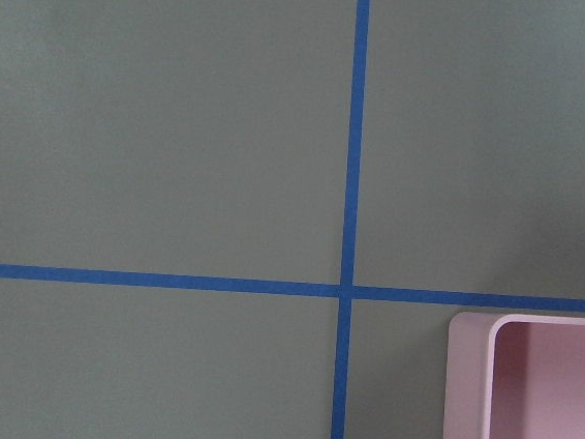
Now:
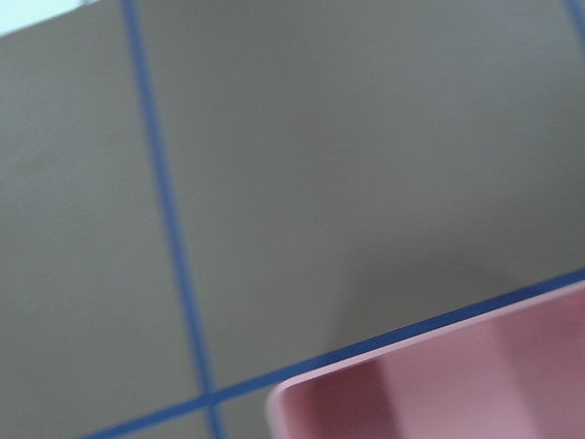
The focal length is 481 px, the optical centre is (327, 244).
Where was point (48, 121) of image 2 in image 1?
out of view
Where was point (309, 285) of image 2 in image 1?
[484, 219]
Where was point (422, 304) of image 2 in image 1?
out of view
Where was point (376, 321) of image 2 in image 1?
[537, 281]
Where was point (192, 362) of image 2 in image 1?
[336, 250]
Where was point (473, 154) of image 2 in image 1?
out of view
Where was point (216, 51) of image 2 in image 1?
out of view
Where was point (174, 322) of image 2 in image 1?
[330, 201]
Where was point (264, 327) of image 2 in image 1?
[422, 243]
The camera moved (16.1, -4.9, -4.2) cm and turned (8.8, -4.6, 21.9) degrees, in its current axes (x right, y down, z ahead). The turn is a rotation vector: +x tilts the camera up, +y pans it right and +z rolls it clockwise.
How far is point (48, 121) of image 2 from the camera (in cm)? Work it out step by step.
Match in image 1: out of view, so can't triangulate
Estimated depth ≈ 45.5 cm
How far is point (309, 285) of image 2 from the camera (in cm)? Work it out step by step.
Match in image 1: (484, 219)
Lens distortion: small
Corrected for the turn = (484, 219) rotated by (-8.8, 4.6, -21.9) degrees = (519, 226)
Parallax in x = 519 - 309 = 210 px
Pixels from centre = 519 - 327 = 192 px
Depth = (focal length · move right - pixels from centre · move ahead) / parallax = (481 · 16.1 - 192 · (-4.2)) / 210 = (7744.1 - (-806.4)) / 210 = 8550.5 / 210 = 40.7 cm
